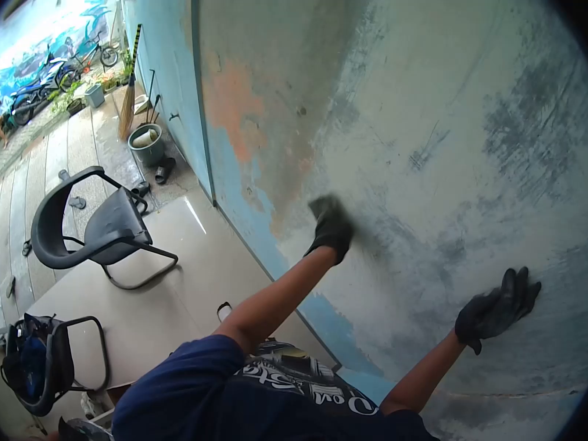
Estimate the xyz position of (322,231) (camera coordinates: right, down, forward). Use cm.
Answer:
(5.9, 2.2, 45.7)

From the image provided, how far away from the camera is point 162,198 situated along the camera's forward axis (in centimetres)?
156.8

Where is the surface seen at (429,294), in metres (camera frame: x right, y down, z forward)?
(0.296, 0.158, 0.408)

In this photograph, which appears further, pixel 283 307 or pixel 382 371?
pixel 382 371

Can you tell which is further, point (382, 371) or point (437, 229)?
point (382, 371)

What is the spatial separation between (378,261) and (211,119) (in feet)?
2.876

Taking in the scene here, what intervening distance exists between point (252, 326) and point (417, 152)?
1.280ft

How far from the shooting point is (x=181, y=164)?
173.4 cm

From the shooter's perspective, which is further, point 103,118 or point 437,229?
point 103,118

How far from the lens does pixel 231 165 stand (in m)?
0.978

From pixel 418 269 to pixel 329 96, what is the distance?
1.252 ft

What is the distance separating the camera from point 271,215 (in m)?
0.900

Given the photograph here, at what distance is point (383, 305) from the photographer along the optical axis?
0.575 meters

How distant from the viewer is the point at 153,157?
166.3cm

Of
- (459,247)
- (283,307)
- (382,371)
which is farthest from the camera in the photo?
(382,371)

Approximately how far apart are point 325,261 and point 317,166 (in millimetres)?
224

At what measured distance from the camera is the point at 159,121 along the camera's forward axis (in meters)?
1.863

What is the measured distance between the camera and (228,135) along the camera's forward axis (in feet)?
2.738

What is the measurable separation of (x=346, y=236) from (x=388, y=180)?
14.0 cm

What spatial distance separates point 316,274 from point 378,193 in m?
0.194

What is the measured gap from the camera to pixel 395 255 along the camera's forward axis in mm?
452

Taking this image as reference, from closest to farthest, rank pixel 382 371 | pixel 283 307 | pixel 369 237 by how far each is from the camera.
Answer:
pixel 283 307 → pixel 369 237 → pixel 382 371

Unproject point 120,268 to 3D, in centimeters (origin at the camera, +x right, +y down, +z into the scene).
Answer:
(-123.2, 34.6, 124.2)
